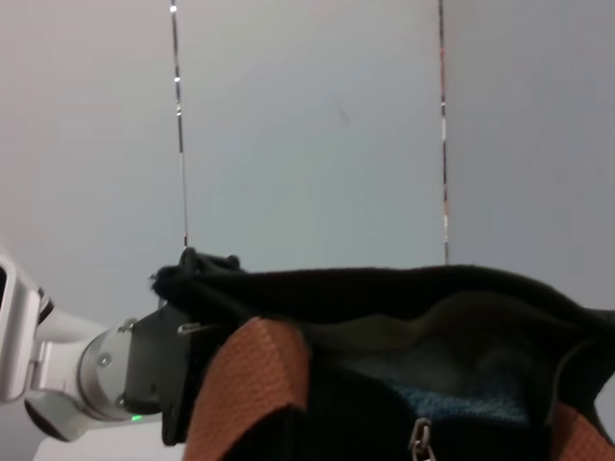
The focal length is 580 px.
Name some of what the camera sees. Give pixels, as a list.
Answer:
- zipper [419,440]

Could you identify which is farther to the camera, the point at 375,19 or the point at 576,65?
the point at 375,19

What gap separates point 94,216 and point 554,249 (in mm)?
591

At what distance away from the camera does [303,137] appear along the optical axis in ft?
2.735

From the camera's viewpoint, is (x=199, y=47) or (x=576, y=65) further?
(x=199, y=47)

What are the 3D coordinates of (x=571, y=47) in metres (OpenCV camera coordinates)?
(0.302, -0.217, 0.689)

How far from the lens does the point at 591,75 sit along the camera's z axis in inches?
26.40

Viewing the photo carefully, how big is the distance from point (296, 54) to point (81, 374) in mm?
618

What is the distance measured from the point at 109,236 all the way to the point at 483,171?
52.2cm

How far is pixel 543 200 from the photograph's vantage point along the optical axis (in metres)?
0.739

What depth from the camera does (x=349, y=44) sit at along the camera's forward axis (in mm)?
841

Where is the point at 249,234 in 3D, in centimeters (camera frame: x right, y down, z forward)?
(-9.2, 0.4, 82.4)

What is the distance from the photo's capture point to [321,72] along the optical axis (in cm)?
83.3

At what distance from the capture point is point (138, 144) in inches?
30.54

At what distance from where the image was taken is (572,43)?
688mm

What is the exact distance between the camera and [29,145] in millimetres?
741

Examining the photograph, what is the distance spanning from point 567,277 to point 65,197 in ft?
2.099
